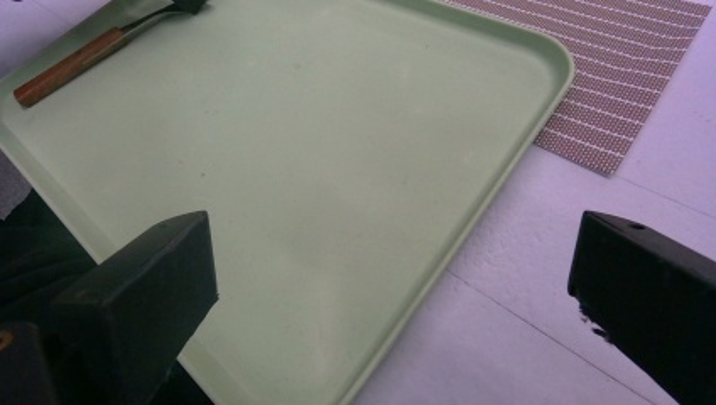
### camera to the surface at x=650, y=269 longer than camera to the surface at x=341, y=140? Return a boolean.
false

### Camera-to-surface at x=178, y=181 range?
approximately 23.3 centimeters

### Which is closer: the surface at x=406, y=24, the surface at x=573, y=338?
the surface at x=573, y=338

